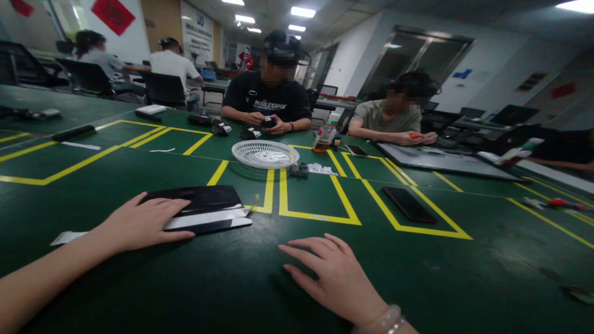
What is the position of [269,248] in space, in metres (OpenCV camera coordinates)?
(-0.051, 0.196, 0.339)

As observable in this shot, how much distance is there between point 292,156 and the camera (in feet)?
2.206

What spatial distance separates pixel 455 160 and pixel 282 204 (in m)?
1.024

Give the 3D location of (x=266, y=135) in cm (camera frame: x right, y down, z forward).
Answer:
(-15.1, -20.0, 93.7)

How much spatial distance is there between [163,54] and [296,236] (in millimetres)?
2763

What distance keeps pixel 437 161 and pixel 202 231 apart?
3.530 feet

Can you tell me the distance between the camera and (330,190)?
1.930 feet

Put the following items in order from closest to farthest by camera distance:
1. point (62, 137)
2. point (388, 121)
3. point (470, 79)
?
1. point (62, 137)
2. point (388, 121)
3. point (470, 79)

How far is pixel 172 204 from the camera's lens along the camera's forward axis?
1.088ft

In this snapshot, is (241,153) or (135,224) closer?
(135,224)

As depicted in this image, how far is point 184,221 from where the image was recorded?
1.089 feet

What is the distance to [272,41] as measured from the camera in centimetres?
91.8

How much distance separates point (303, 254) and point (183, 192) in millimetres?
301

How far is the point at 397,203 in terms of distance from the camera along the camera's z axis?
594mm

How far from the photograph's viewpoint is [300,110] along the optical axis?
3.990 ft

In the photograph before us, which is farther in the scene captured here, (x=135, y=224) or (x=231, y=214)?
(x=231, y=214)

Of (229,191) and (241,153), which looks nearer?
(229,191)

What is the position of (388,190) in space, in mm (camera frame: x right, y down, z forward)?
(281, 98, 659)

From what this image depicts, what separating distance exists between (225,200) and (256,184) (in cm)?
12.0

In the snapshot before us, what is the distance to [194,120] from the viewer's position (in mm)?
862

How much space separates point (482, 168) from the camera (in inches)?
42.80

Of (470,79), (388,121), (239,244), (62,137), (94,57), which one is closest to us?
(239,244)

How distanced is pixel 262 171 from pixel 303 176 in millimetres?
131
